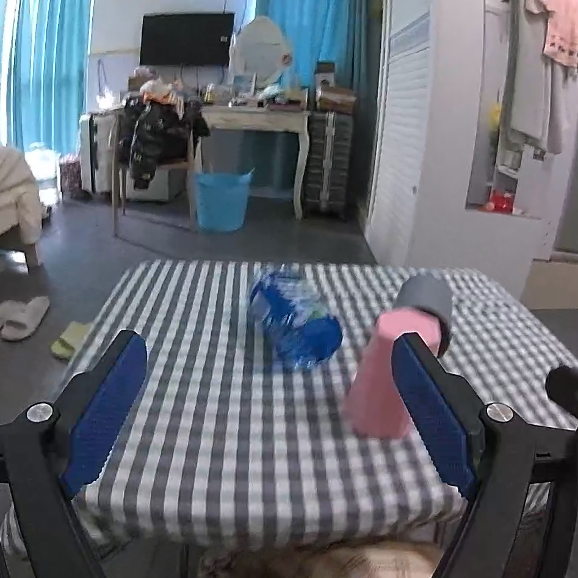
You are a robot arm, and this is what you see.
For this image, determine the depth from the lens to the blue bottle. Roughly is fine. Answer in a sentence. Its depth is about 32 cm.
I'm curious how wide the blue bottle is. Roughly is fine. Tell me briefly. About 6 cm, judging by the image.
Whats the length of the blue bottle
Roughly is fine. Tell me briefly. Probably 11 cm.
